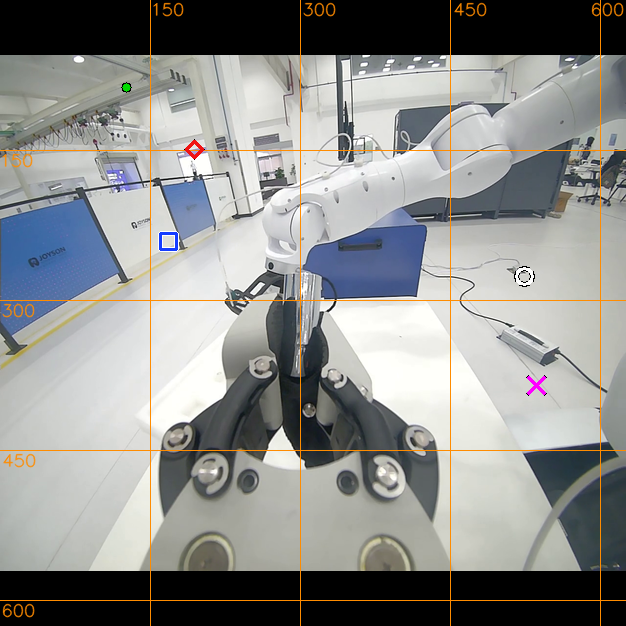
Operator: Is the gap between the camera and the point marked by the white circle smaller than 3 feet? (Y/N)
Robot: N
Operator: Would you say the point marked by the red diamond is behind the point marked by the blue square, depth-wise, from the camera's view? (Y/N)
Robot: Y
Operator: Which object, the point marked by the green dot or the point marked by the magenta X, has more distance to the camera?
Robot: point marked by the green dot
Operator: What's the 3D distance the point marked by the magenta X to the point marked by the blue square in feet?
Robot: 15.8
